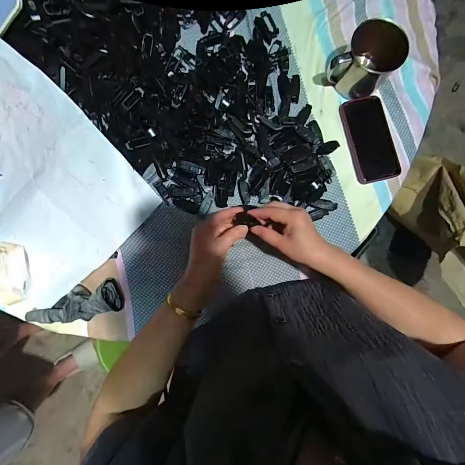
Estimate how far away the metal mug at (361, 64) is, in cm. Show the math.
Edges: (335, 90), (398, 26)
Physical span ≈ 15.8 cm
Apparent span = √((398 - 335)² + (90 - 26)²) = 90 px
Focal length ≈ 270 px
Distance = focal length · physical span / apparent span = 270 · 15.8 / 90 = 47.4 cm
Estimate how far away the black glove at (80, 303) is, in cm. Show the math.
Edges: (26, 320), (122, 290)
Physical span ≈ 17.1 cm
Apparent span = √((122 - 26)² + (320 - 290)²) = 101 px
Distance = focal length · physical span / apparent span = 270 · 17.1 / 101 = 45.7 cm
